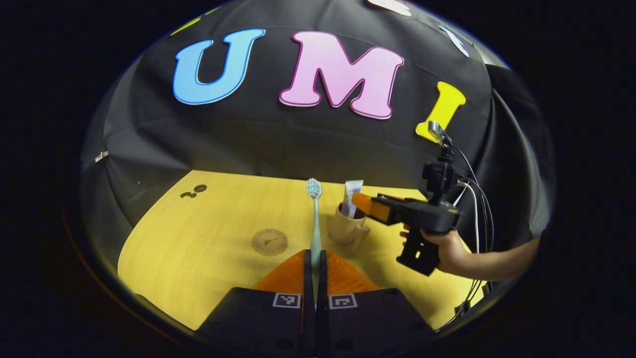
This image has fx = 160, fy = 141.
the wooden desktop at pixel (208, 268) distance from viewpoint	9.1 in
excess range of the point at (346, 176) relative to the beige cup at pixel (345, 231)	10.3 in
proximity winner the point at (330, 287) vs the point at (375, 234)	the point at (330, 287)
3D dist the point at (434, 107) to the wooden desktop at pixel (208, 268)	35.2 in
